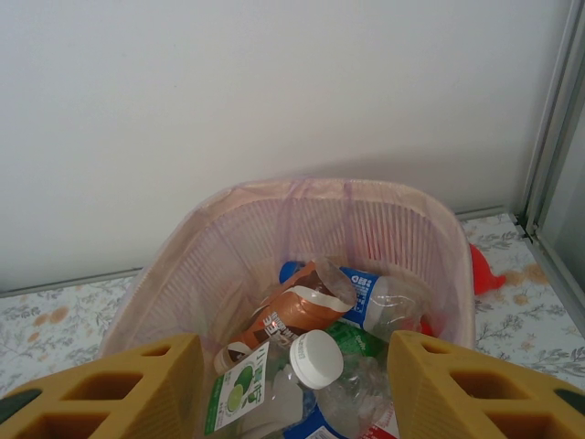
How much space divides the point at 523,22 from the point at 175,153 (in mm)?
535

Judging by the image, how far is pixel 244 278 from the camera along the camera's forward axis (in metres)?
0.415

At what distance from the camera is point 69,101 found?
21.38 inches

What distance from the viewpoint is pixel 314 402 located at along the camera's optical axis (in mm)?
284

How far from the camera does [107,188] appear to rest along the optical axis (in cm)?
66.1

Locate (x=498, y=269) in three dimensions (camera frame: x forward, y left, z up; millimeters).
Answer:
(553, -317, -78)

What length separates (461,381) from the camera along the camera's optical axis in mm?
71

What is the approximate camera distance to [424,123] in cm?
56.4

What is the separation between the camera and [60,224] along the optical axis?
2.387ft

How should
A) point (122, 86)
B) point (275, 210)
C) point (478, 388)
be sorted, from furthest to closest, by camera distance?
point (122, 86)
point (275, 210)
point (478, 388)

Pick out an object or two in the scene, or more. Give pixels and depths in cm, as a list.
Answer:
- bin [229, 238]: 38.4 cm

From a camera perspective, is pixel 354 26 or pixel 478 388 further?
pixel 354 26

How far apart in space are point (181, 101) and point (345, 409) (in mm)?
466

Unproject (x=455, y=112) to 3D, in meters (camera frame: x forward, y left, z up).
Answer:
(0.551, -0.250, 0.163)

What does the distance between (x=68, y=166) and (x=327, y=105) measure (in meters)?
0.462

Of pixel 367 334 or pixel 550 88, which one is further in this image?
pixel 550 88

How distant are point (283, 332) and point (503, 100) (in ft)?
1.570

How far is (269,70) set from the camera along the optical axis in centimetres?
50.7
